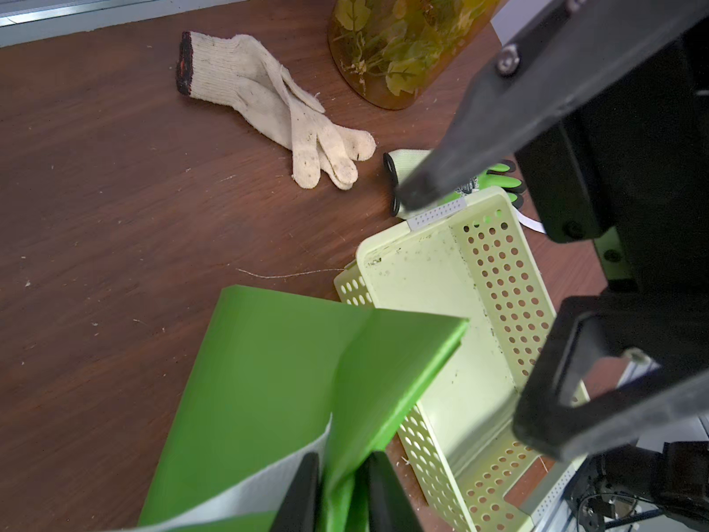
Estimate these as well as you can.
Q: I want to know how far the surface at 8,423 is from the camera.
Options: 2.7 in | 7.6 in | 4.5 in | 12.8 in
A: 7.6 in
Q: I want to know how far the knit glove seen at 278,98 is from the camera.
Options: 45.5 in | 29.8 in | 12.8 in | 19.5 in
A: 12.8 in
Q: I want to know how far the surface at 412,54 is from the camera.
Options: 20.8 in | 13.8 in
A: 13.8 in
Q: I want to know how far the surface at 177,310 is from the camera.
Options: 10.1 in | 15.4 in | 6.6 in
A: 10.1 in
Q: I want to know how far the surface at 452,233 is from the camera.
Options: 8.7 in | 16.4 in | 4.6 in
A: 16.4 in
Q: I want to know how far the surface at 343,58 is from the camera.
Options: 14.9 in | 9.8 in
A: 14.9 in
